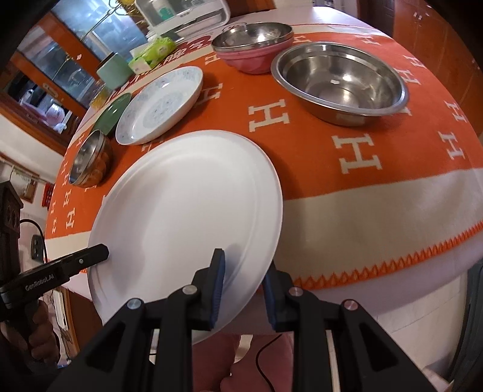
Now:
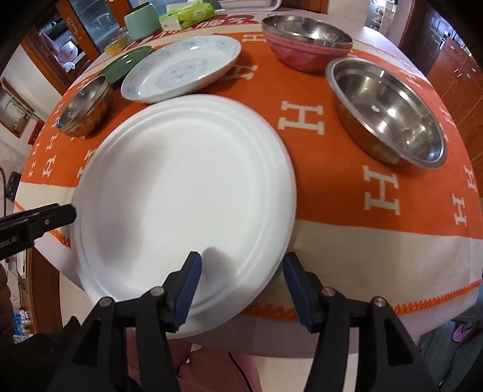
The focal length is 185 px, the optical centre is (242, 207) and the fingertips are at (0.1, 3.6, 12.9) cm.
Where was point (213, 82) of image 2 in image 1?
[189, 110]
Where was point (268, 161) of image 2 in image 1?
[250, 165]
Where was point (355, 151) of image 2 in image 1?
[321, 126]
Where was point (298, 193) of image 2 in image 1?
[279, 179]
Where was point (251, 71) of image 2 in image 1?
[217, 90]
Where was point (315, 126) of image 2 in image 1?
[281, 118]
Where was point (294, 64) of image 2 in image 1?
[251, 71]
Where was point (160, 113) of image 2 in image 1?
[156, 152]
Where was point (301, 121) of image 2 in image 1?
[268, 118]
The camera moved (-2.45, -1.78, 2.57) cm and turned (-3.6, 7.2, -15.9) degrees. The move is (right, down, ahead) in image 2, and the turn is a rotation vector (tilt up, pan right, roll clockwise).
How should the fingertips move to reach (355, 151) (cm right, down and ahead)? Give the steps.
Same point in image 1: (321, 126)
Lens distortion: too large to triangulate
Depth by eye ≈ 14.7 cm
Right of the camera ≈ 10.9 cm
Down from the camera ≈ -5.4 cm
From the fingertips = (right, down, depth) - fingertips = (10.9, -5.4, 14.7) - (0.1, 3.6, 12.9) = (10.8, -9.0, 1.8) cm
Between the fingers? no
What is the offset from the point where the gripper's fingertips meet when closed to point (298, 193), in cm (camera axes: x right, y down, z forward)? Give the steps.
Same point in image 1: (279, 179)
Lens distortion: small
With the camera's turn undone = (279, 179) rotated by (3.6, -7.2, 15.9) degrees = (264, 176)
Shift in x = 264 - 298 = -34 px
Pixels from centre = 264 - 242 = 22 px
Depth = (focal length * move right - pixels from centre * move ahead) / shift = (185 * (-2.45) - 22 * 2.57) / (-34) = (-453.25 - 56.54) / (-34) = -509.79 / (-34) = 15.0 cm
Right of the camera ≈ 4.7 cm
Down from the camera ≈ -1.2 cm
From the fingertips = (right, down, depth) - fingertips = (4.7, -1.2, 15.0) - (0.1, 3.6, 12.9) = (4.6, -4.8, 2.1) cm
Between the fingers? no
